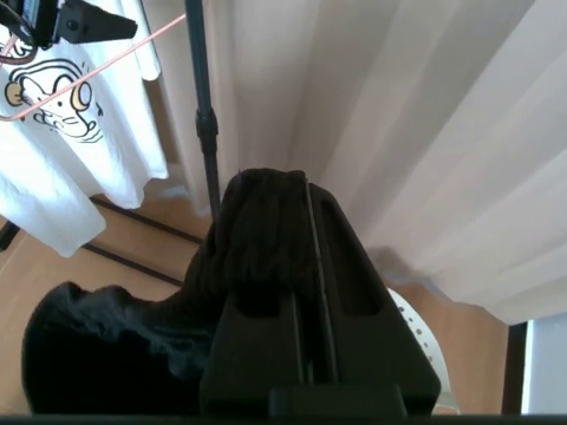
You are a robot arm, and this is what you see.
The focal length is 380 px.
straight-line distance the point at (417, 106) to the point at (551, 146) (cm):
22.6
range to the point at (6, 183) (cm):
67.2
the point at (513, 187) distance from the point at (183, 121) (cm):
72.4
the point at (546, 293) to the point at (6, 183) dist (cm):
131.7
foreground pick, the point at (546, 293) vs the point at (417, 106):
point at (417, 106)
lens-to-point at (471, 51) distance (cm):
55.8
